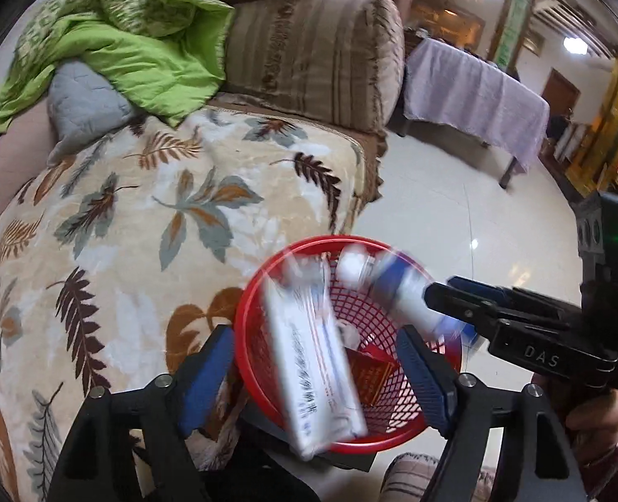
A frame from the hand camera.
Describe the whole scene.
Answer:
A black gripper is held over a red plastic basket that has a white box and other items in or above it. To the left is a sofa with a leaf-patterned cover, a cushion and a bright green cloth. Behind them is a shiny pale floor and a table draped with a light cloth.
The white cardboard medicine box located at column 314, row 366 vs point column 223, row 266: is the first one nearer the camera?
Answer:
yes
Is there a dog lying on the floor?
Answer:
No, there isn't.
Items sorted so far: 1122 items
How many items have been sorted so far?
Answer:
So far, 1122 items have been sorted.
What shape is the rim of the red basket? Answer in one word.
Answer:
Round
Let me check the distance from point column 313, row 96 to the white cardboard medicine box located at column 314, row 366. Measure in cm.
Answer:
around 51.3 cm
